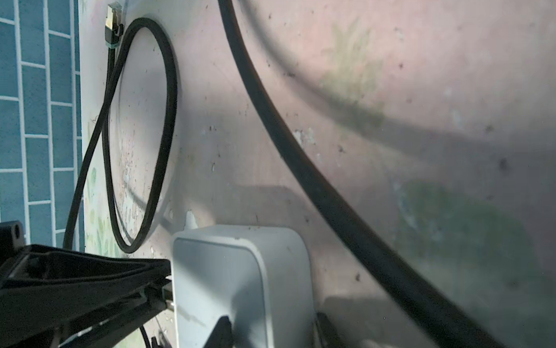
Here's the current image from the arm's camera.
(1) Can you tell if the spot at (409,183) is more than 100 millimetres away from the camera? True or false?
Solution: False.
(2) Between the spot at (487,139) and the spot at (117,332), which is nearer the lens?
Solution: The spot at (487,139).
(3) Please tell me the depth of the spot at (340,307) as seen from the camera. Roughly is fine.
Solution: 91 millimetres.
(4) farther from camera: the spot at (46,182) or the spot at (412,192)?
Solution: The spot at (46,182).
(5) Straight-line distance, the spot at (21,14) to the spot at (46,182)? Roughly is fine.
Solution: 294 millimetres.
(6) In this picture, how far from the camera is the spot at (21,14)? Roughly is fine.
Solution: 468 millimetres.
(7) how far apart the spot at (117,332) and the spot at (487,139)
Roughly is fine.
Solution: 159 millimetres.
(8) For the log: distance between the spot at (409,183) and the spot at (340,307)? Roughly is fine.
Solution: 45 millimetres.
